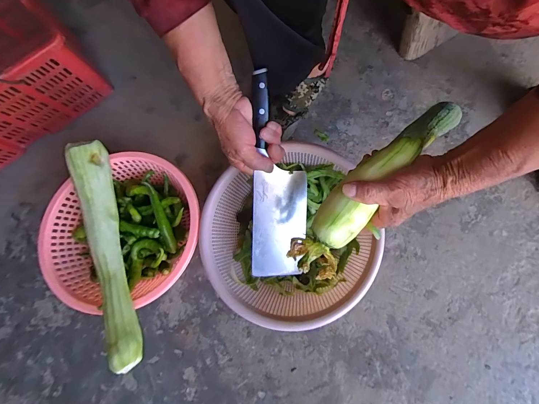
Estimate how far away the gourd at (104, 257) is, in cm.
41.1
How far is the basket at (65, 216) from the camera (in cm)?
48.7
